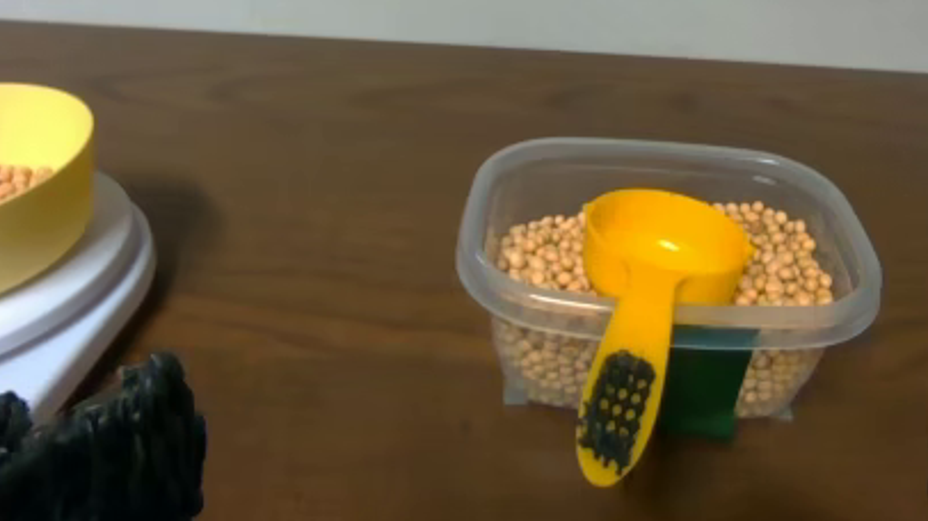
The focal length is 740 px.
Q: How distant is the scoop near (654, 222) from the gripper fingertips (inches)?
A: 9 inches
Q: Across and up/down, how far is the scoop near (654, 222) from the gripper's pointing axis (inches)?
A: 2 inches to the right, 3 inches down
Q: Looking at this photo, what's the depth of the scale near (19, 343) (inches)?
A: 11 inches
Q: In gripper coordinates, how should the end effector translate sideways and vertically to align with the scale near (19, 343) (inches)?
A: 8 inches to the left, 4 inches down
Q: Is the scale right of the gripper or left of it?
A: left
